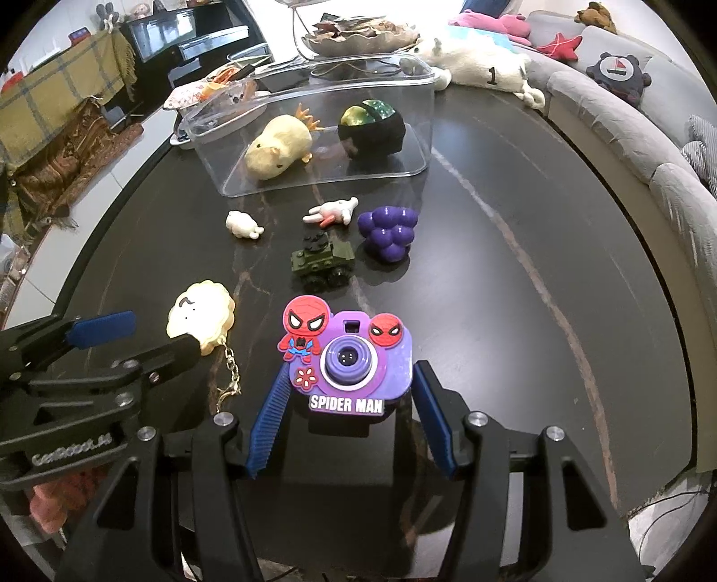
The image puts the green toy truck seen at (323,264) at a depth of 7 inches.
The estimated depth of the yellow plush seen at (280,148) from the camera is 8 inches.
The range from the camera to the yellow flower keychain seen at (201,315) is 7 inches.
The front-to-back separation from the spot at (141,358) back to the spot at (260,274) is 4 inches.
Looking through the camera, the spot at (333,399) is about 4 inches away.
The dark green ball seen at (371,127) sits 8 inches from the camera.
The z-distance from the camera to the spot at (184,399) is 6 inches.
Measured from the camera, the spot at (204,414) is 6 inches away.
